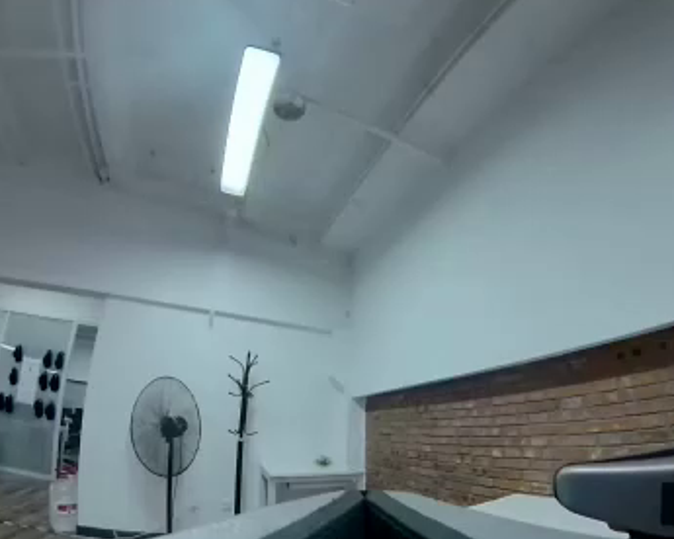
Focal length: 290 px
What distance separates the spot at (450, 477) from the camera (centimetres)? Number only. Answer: 149
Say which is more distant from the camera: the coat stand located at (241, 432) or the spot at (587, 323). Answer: coat stand located at (241, 432)
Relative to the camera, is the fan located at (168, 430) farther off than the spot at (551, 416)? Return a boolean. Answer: True
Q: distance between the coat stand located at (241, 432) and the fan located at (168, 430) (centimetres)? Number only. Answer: 58
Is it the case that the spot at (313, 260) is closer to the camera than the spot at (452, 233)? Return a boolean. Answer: False
